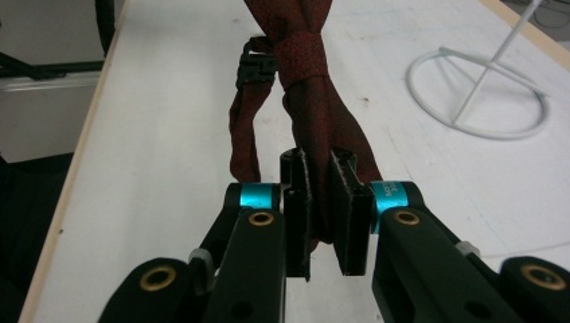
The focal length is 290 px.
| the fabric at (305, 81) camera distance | 8 cm |
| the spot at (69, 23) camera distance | 160 cm |
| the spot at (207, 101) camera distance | 29 cm |
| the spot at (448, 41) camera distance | 36 cm |
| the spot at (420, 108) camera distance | 29 cm |
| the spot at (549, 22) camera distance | 177 cm |
